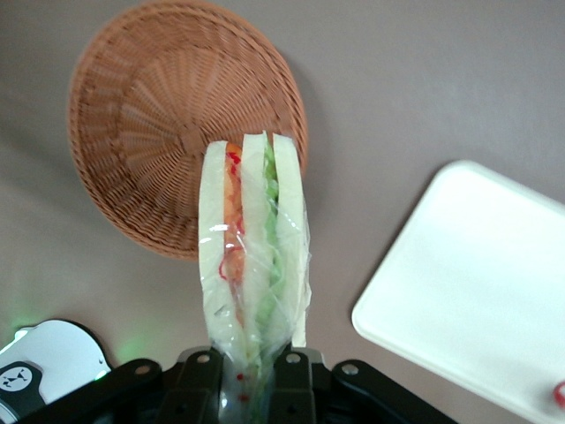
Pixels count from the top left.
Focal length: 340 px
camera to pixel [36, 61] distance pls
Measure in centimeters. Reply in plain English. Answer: Relative to the camera, pixel [36, 61] sits at a depth of 45.8 centimetres.
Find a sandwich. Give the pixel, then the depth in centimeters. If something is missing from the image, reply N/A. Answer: [254, 269], 13.0 centimetres
